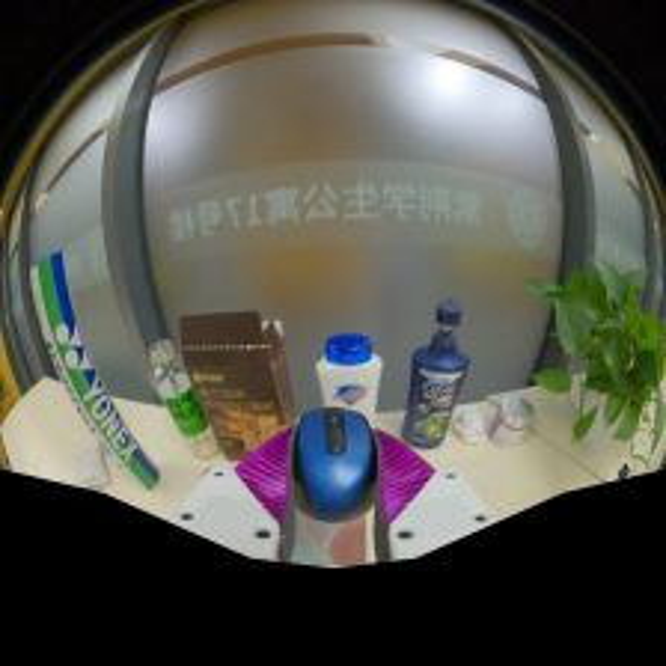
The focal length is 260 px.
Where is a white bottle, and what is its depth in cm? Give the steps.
Position in the image: (349, 373)
Endpoints: (315, 371), (380, 381)
Size in pixels = √((380 − 315)² + (381 − 371)²) = 66 px
Actual size ≈ 8.0 cm
Depth = focal length × actual size ÷ size in pixels = 260 × 8.0 ÷ 66 = 31.5 cm
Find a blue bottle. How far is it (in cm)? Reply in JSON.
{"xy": [438, 370], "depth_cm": 30.7}
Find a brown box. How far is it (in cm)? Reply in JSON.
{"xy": [236, 364], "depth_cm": 27.8}
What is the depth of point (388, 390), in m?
0.572
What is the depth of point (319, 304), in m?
0.481
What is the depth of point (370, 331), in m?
0.505
